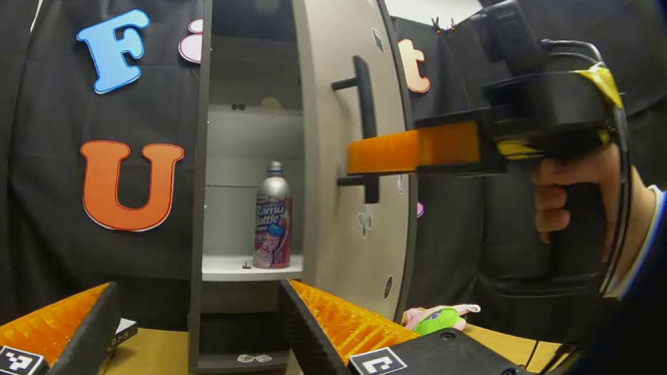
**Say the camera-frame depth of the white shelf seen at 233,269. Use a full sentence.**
The white shelf seen at 233,269 appears at a camera distance of 0.489 m.

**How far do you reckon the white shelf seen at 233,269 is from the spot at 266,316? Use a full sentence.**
In the real scene, the white shelf seen at 233,269 and the spot at 266,316 are separated by 0.304 m, point to point.

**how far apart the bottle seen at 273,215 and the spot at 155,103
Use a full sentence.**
The estimated distance from the spot at 155,103 to the bottle seen at 273,215 is 0.659 m.

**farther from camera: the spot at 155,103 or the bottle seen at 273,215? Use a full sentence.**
Between the spot at 155,103 and the bottle seen at 273,215, the object deeper in the scene is the spot at 155,103.

